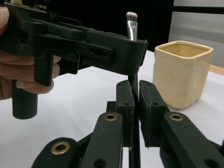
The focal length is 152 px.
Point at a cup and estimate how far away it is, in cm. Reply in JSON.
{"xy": [181, 73], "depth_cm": 25.1}
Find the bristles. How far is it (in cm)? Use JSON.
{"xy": [131, 16], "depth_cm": 12.3}
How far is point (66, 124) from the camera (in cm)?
27.6
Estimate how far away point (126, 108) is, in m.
0.074
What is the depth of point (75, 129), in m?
0.266
